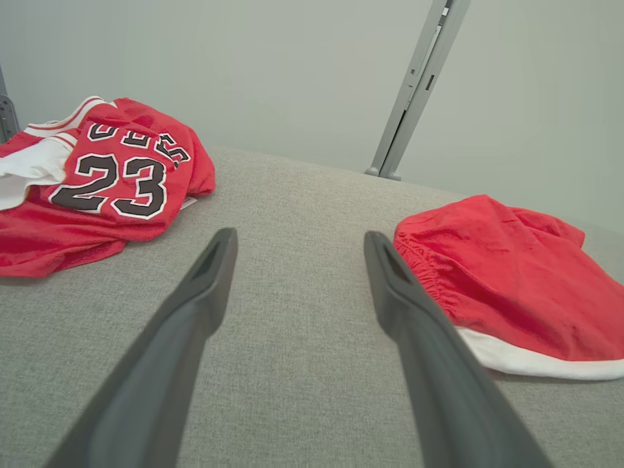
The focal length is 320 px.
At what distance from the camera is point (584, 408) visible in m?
0.267

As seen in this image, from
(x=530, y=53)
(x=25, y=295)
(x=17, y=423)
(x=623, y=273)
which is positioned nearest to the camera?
(x=17, y=423)

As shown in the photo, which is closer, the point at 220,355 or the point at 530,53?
the point at 220,355

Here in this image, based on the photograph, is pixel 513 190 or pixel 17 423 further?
pixel 513 190

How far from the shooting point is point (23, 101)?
728mm

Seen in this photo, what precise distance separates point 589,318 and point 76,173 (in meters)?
0.512

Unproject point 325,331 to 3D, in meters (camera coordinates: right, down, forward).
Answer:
(0.011, 0.078, 0.257)

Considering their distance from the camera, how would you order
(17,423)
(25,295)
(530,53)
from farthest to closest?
(530,53), (25,295), (17,423)

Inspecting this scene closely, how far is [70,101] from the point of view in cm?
73.9

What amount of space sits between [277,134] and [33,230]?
26.25 inches

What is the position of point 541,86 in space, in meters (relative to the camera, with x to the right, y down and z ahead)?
(0.566, -0.364, 0.784)

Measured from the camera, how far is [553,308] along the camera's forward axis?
0.287 meters

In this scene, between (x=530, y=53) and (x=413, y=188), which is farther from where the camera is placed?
(x=530, y=53)

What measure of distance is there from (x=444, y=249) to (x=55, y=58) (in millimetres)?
929

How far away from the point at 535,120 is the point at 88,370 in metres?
1.042

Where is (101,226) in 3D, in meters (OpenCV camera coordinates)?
(-0.181, -0.006, 0.258)

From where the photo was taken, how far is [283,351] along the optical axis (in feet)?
0.773

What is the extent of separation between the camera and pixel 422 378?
0.068m

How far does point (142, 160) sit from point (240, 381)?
0.754ft

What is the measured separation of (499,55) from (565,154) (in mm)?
361

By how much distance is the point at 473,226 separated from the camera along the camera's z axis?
296 mm

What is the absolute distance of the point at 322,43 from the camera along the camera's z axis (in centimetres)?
70.4

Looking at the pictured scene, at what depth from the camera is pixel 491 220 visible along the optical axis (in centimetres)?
30.3
